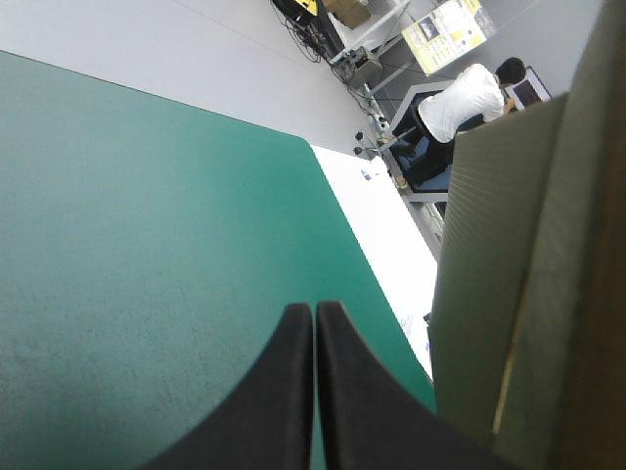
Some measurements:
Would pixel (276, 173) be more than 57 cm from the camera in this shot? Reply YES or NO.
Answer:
YES
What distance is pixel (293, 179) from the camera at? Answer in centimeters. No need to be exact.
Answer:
It's about 90 cm away.
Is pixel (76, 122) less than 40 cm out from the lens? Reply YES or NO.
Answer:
NO
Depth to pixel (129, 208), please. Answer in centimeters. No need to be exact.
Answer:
Somewhere near 54 cm.
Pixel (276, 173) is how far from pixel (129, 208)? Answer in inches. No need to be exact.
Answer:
Approximately 14 in.
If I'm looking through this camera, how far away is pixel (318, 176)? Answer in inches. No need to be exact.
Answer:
Pixel (318, 176) sits about 39 in away.
